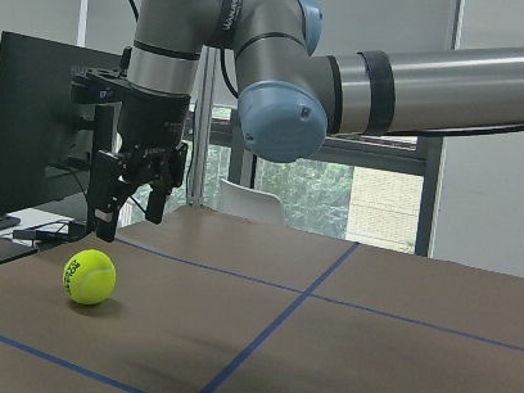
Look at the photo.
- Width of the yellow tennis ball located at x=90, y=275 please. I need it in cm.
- 6.5 centimetres
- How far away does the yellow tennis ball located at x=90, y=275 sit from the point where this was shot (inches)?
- 29.6 inches
